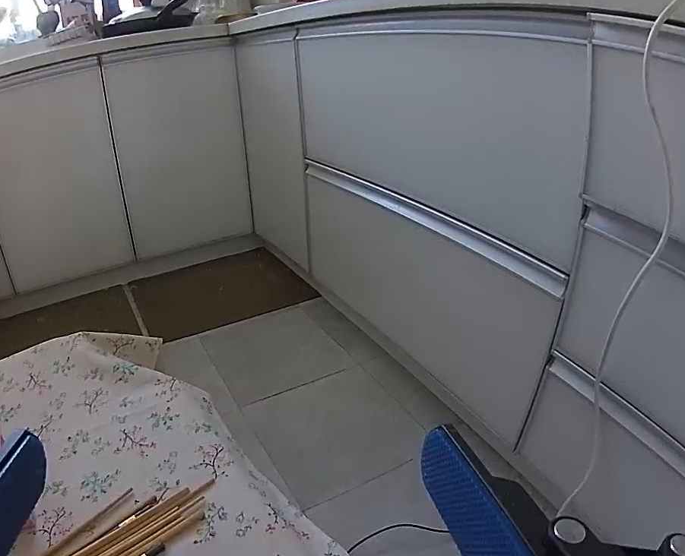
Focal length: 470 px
**Question:** Give the pixel coordinates of any chopsticks.
**Answer:** (x=98, y=554)

**Question:** Point (x=448, y=328) or point (x=543, y=379), which one's closer? Reply in plain English.
**Answer:** Out of point (x=543, y=379) and point (x=448, y=328), closest to the camera is point (x=543, y=379).

